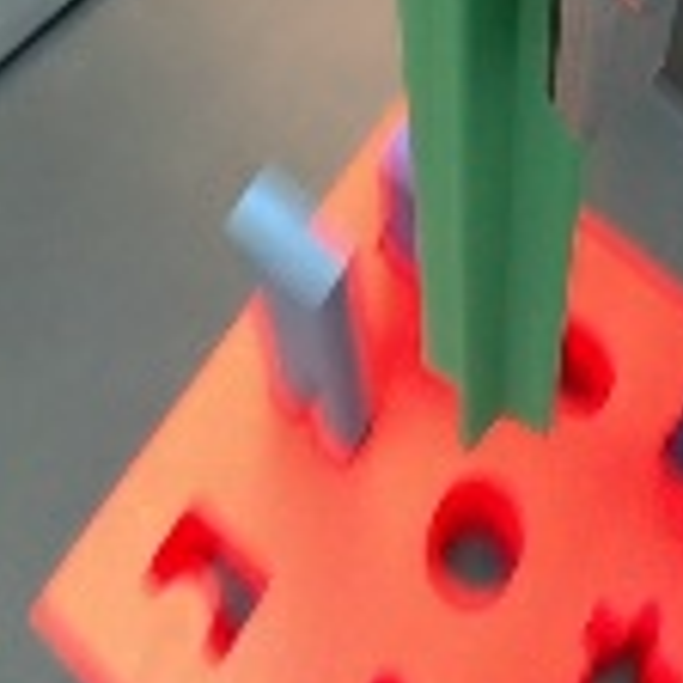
[request] i need the depth for the spot at x=222, y=673
In cm, please. A rough figure will do. Return JSON.
[reply] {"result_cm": 37}
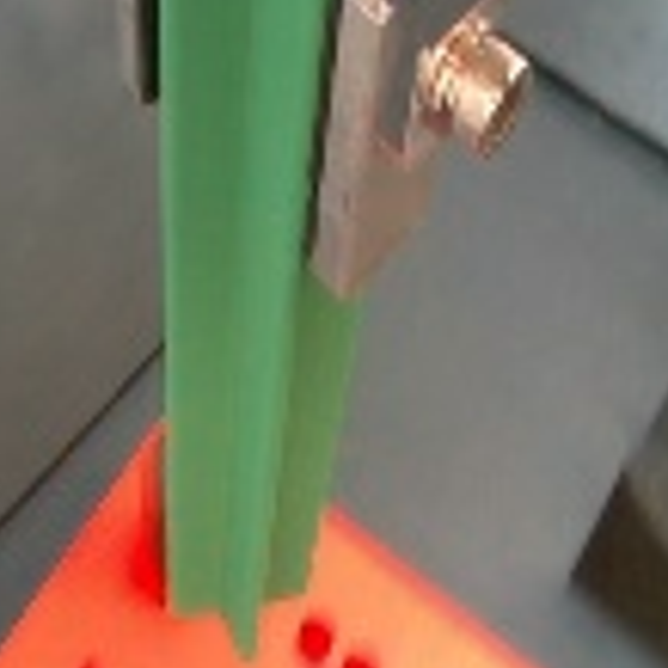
[request] i need the depth for the spot at x=180, y=658
In cm, please. A rough figure will do. Return JSON.
[reply] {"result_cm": 37}
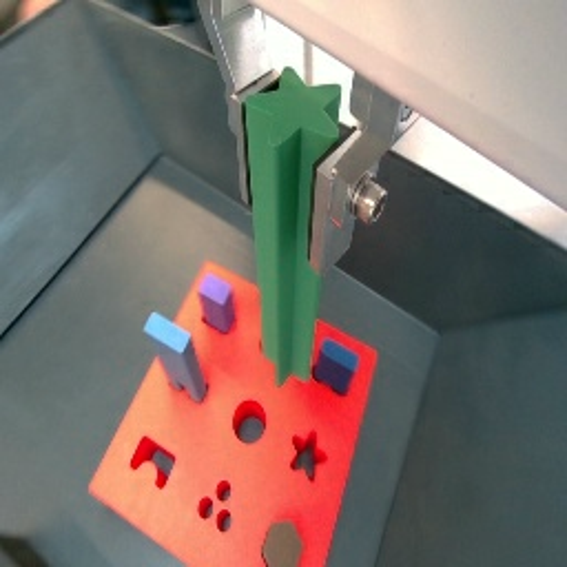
[request] i need the depth for the spot at x=213, y=430
In cm, please. A rough figure will do. Return JSON.
[reply] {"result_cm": 36}
